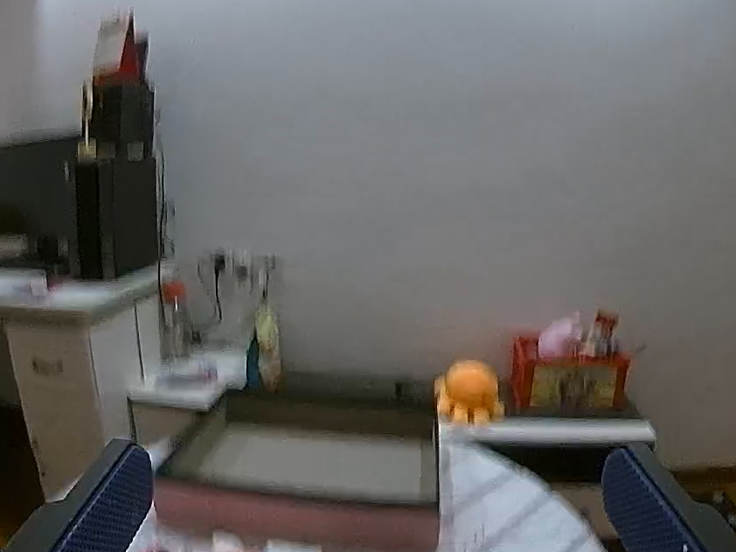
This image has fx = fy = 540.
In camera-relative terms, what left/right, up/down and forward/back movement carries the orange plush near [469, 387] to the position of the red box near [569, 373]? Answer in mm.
298 millimeters right, 22 millimeters up, 48 millimeters forward

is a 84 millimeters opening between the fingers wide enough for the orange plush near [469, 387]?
No

